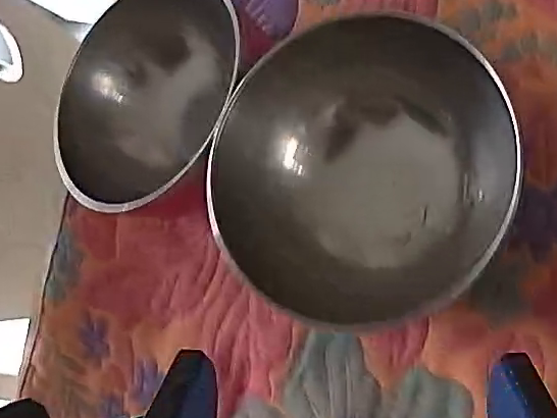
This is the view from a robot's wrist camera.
Width-wise, the steel bowl at (363,171) comes in at 4.3 inches.
Measured from the camera, the steel bowl at (363,171) is 9.2 inches away.
